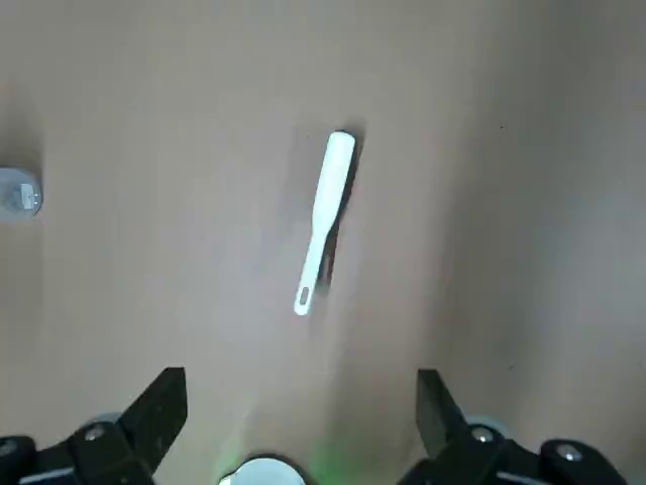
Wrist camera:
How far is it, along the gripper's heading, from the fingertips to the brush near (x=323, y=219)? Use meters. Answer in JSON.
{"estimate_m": 0.440}

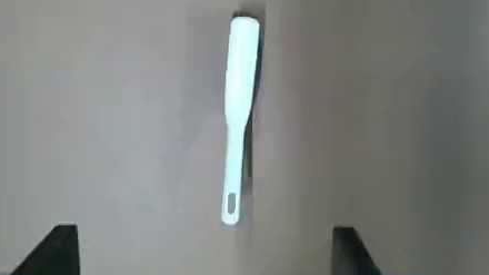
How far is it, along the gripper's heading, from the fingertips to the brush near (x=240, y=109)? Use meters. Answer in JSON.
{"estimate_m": 0.426}

